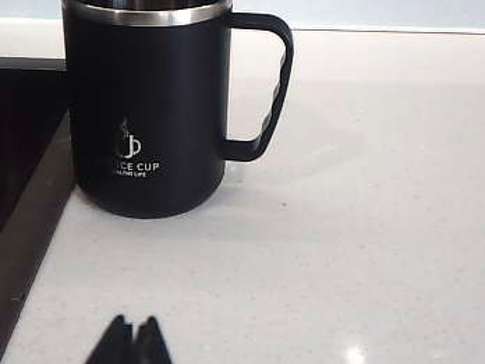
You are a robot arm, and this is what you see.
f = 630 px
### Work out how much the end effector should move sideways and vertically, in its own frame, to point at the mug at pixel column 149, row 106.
left by 16 mm; down by 66 mm

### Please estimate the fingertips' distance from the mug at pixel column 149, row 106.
roughly 184 mm

